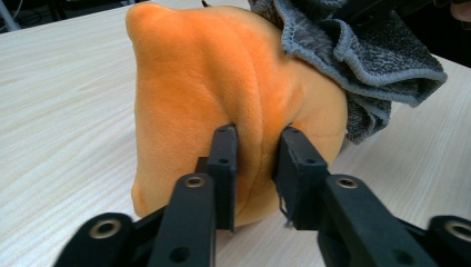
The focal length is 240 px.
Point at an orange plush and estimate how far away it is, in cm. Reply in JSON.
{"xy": [220, 78], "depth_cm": 10.9}
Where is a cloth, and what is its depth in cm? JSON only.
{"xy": [380, 63], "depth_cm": 13.3}
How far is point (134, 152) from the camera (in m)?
0.197
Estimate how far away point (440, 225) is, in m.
0.058
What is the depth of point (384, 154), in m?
0.220
